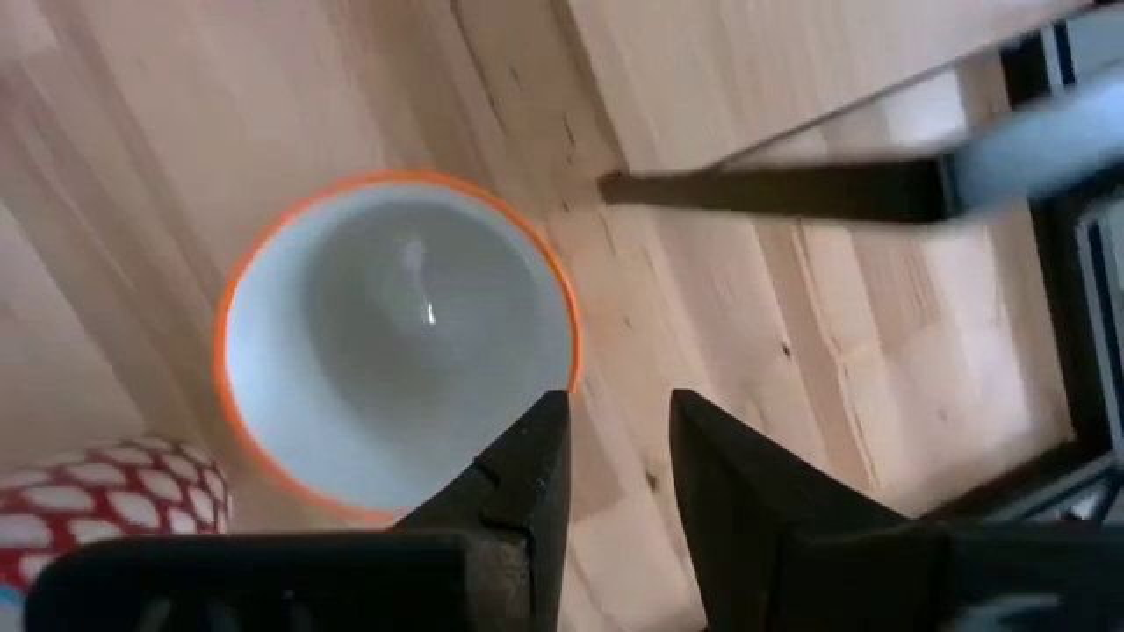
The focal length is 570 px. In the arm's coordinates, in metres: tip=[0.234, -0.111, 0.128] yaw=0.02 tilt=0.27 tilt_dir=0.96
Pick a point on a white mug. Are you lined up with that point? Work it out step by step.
White mug: at (396, 334)
Spot straight below the gripper: (545, 315)
Offset right in the image ~ -0.063 m
Offset up in the image ~ -0.007 m
Image right, in the arm's axes = (cos(yaw), sin(yaw)) = (cos(0.02), sin(0.02)) = (1.000, 0.020)
Image up, in the arm's axes = (-sin(yaw), cos(yaw)) = (-0.020, 1.000)
Move = offset right * image right + offset up * image up = -0.063 * (1.000, 0.020) + (-0.007) * (-0.020, 1.000) = (-0.063, -0.008) m
Goal = tip + move = (0.234, -0.111) + (-0.063, -0.008) = (0.171, -0.119) m
Length of the move = sqrt((-0.063)**2 + (-0.008)**2) = 0.064 m
Lined up (within 0.02 m)? 0.064 >= 0.02, so no
